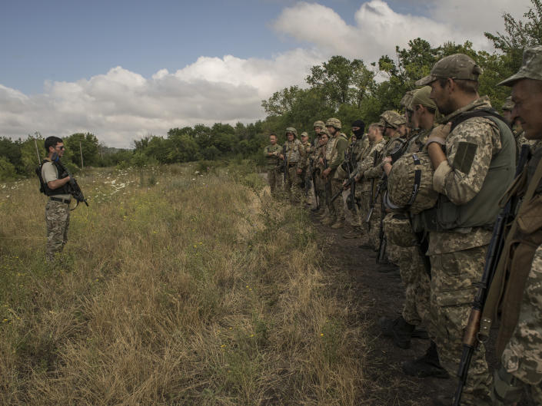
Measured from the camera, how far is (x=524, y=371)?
1.09 metres

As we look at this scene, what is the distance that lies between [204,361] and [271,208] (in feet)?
15.7

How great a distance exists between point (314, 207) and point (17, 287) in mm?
7713

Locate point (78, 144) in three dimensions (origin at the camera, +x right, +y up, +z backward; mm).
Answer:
(-32299, 9819, -54844)

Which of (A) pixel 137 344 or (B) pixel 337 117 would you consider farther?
(B) pixel 337 117

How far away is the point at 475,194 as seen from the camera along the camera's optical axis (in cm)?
180

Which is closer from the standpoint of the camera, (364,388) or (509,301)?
(509,301)

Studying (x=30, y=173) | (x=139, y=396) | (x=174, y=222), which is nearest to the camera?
(x=139, y=396)

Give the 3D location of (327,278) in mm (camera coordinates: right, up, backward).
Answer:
(715, -960, -4160)

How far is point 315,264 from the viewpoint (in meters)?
4.57

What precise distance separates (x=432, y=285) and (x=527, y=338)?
3.29ft

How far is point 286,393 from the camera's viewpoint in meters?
2.32

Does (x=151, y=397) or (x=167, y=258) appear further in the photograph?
(x=167, y=258)

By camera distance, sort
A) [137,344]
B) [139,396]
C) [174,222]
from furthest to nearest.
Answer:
[174,222]
[137,344]
[139,396]

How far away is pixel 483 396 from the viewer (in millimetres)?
1986

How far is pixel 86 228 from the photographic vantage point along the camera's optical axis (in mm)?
6039

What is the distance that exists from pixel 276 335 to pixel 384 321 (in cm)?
105

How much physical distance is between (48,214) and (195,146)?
39.8m

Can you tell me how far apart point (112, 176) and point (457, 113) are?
44.4 ft

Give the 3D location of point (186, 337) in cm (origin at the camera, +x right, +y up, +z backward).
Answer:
(-75, -119, -288)

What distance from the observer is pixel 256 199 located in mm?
9719

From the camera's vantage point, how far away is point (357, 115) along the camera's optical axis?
25.9m

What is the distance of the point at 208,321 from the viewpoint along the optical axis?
124 inches
